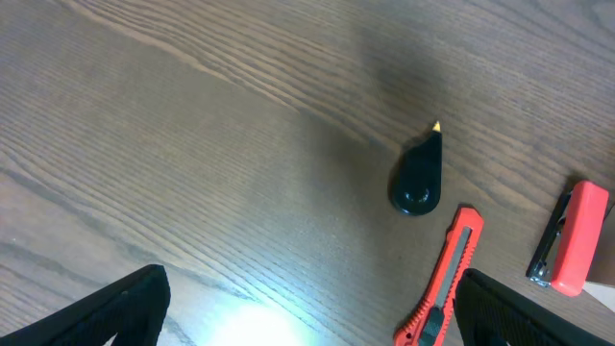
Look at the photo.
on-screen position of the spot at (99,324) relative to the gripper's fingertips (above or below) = Below
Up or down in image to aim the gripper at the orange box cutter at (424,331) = Down
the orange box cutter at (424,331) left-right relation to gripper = Right
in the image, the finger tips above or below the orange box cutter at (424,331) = Above
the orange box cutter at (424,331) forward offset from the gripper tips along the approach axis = 11.4 cm
